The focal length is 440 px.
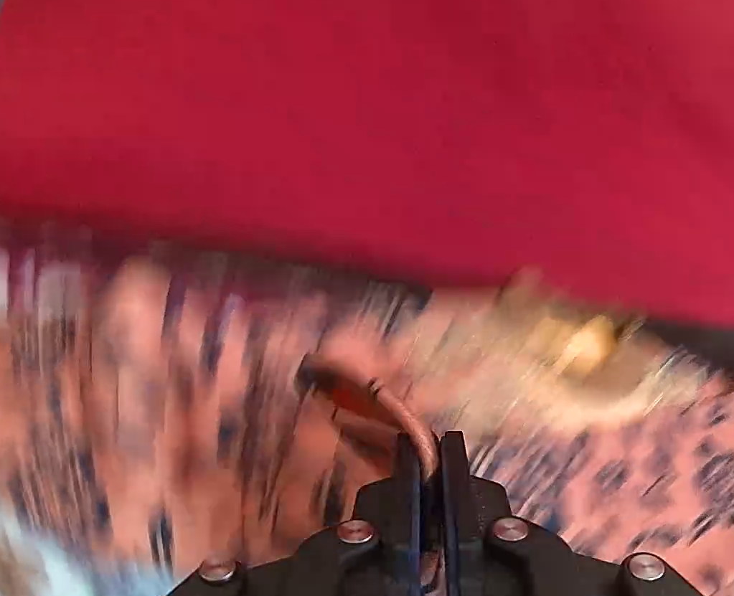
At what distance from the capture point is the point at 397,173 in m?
0.335

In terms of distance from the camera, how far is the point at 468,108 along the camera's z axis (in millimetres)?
302

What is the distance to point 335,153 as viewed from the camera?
33.0 cm

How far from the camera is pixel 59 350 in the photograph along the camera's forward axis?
0.839 feet

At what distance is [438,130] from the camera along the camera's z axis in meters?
0.314

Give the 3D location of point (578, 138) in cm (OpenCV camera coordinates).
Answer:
(16.4, -13.0, 30.2)

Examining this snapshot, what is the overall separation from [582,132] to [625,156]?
0.150 ft

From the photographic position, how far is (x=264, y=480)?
7.73 inches

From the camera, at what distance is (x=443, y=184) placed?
337 mm

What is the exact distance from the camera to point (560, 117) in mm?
296

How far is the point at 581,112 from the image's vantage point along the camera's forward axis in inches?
11.42

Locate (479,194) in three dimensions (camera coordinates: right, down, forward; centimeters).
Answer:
(8.9, -8.4, 33.8)

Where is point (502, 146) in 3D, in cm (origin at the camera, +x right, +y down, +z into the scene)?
(10.2, -11.9, 31.5)
